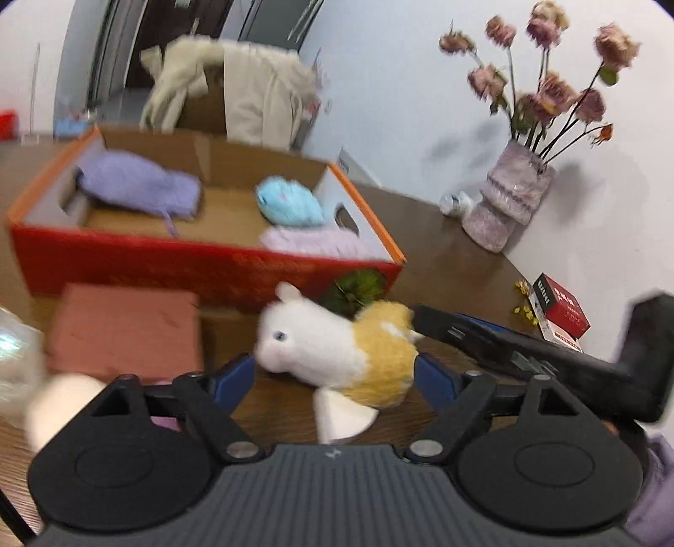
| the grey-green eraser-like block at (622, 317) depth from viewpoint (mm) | not in view |
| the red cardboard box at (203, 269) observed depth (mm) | 205 |
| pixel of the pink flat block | (126, 331) |
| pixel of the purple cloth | (139, 184) |
